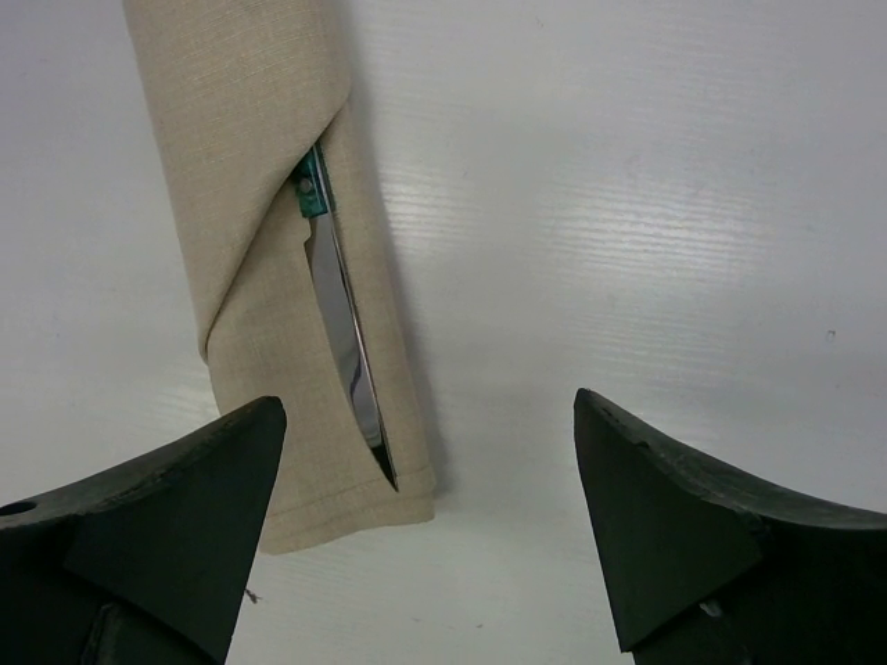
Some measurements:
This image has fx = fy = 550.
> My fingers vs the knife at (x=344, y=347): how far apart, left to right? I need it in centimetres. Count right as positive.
-3.7
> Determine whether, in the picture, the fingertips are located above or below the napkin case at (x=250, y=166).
below
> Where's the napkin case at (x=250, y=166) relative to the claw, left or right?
left
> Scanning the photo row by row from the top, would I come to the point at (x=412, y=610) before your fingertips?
no
